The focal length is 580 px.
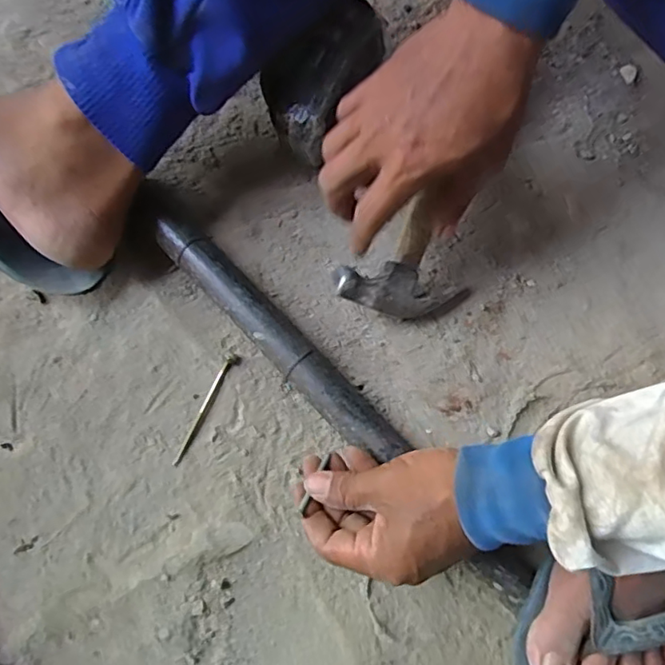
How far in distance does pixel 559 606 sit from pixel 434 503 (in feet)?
0.400

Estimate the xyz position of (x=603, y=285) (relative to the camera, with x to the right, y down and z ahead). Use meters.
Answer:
(0.224, -0.039, 0.480)

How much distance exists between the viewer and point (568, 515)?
279 millimetres

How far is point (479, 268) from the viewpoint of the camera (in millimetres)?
474

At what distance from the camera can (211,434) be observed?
44.2cm

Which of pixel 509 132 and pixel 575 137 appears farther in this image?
pixel 575 137

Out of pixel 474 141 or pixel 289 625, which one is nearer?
pixel 474 141

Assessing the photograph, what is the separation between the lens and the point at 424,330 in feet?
1.524

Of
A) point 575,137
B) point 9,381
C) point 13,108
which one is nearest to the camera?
point 13,108

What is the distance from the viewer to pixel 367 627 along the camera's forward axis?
1.348 feet

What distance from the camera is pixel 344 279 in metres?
0.423

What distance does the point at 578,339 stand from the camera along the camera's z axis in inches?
18.45

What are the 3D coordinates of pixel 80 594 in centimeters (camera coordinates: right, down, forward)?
(-18.2, 18.9, 41.8)

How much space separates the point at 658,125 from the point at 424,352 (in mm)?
287

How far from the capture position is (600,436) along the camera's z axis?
0.974 feet

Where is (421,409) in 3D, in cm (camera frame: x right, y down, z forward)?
(6.9, 6.0, 44.8)

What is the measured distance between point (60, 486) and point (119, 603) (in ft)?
0.317

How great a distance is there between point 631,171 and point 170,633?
522 millimetres

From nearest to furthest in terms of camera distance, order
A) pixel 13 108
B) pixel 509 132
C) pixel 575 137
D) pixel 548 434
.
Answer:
pixel 548 434
pixel 509 132
pixel 13 108
pixel 575 137

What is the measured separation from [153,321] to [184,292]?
0.033 m

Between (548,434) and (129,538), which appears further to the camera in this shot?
(129,538)

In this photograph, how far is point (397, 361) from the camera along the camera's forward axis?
18.03 inches

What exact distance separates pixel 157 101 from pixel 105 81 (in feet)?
0.115
